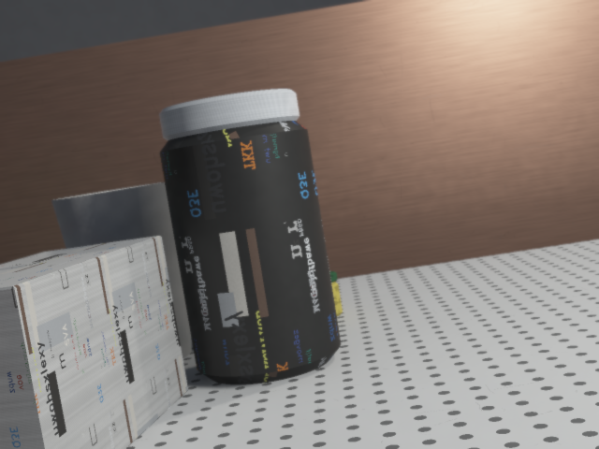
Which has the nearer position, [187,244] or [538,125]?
[187,244]

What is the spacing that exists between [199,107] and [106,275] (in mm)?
92

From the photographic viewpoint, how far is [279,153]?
0.37 meters

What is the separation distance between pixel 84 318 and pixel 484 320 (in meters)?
0.22

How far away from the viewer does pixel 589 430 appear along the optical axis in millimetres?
260

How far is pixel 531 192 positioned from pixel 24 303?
2.472 feet

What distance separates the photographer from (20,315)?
0.26 meters

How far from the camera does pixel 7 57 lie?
10.460ft

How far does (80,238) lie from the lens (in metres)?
0.43

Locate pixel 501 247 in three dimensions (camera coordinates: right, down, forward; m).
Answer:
(0.231, 0.026, 0.929)

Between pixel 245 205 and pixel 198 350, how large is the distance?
76 mm

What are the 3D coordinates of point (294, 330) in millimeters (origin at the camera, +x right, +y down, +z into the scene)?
(-2, 49, 372)

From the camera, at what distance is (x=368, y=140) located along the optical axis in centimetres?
92.3

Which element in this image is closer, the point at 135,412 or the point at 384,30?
the point at 135,412

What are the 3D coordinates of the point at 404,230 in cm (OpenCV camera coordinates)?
(12.1, 0.7, 93.1)

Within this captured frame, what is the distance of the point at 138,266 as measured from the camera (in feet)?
1.14

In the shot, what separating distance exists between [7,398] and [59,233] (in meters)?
0.71

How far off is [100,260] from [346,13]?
2.167ft

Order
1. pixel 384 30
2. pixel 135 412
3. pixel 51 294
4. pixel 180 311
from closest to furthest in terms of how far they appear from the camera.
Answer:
pixel 51 294 → pixel 135 412 → pixel 180 311 → pixel 384 30

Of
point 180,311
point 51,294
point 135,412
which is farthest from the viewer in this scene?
point 180,311

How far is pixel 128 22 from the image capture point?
331.7 cm

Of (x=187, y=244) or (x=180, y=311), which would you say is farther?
(x=180, y=311)

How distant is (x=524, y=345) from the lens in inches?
14.57
